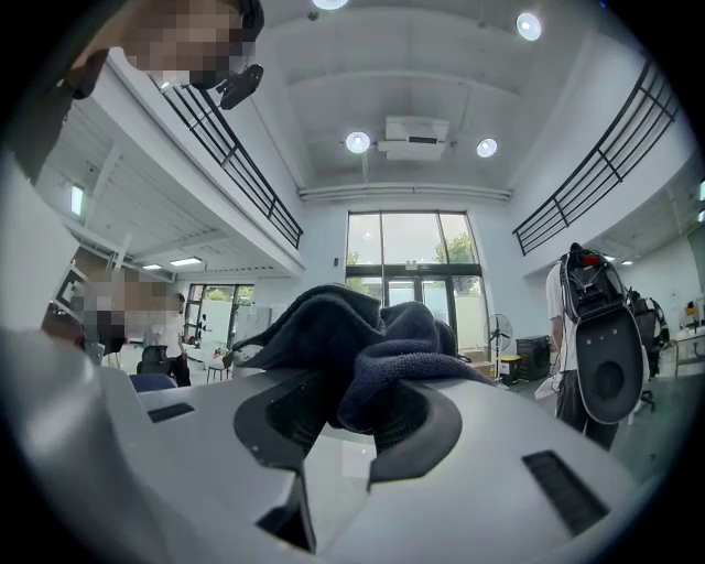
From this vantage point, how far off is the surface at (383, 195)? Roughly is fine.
~410 cm
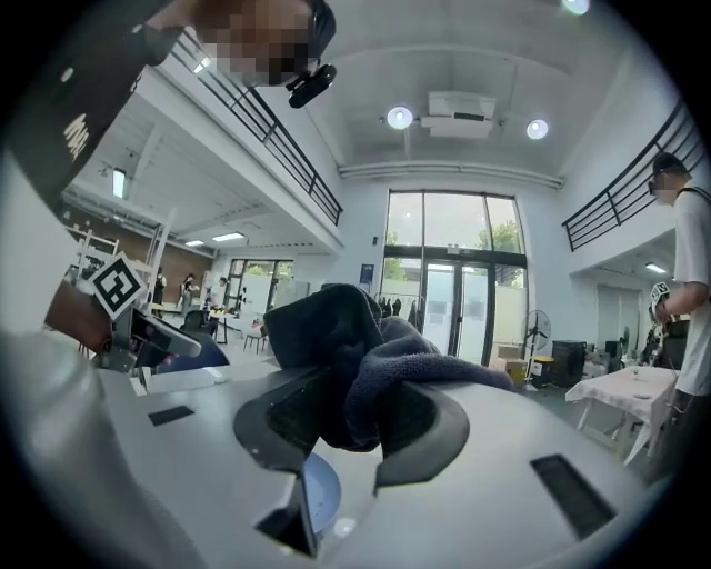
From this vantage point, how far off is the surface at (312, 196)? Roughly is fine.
~306 cm
